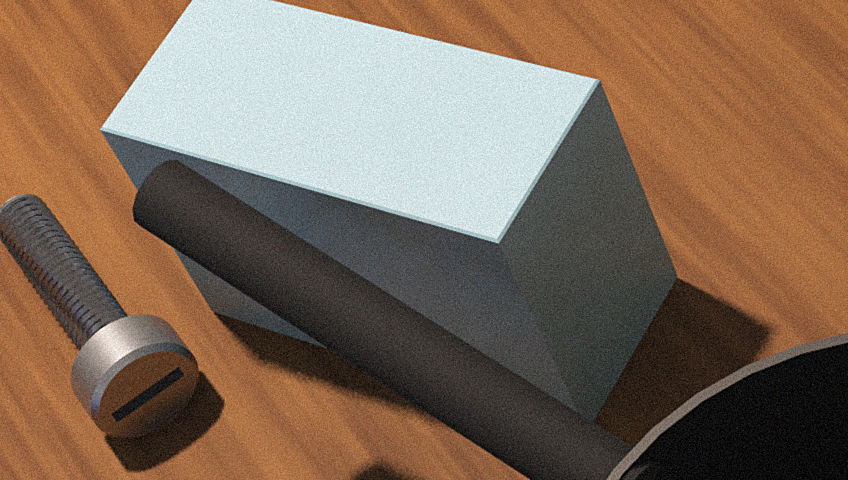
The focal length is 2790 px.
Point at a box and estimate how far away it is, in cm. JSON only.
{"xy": [415, 180], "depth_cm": 79.9}
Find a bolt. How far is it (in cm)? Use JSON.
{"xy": [115, 347], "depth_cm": 87.7}
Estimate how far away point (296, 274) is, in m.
0.768
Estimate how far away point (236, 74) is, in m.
0.848
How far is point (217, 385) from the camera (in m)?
0.905
